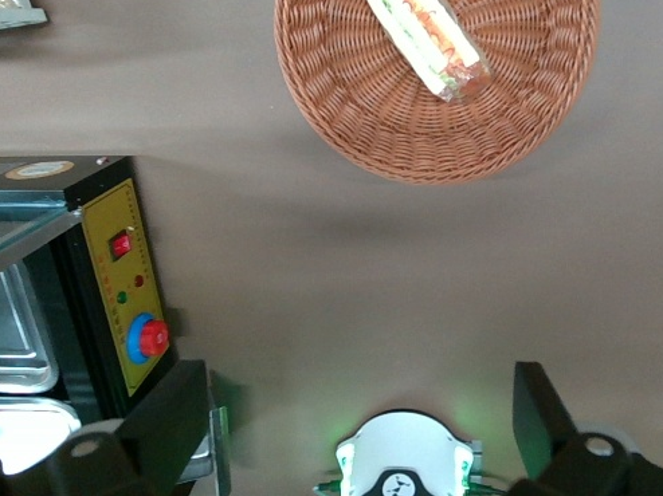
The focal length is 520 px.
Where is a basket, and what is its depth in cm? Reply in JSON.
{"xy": [332, 101], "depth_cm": 52.6}
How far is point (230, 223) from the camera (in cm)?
61.6
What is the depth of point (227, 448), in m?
0.722
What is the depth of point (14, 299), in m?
0.527
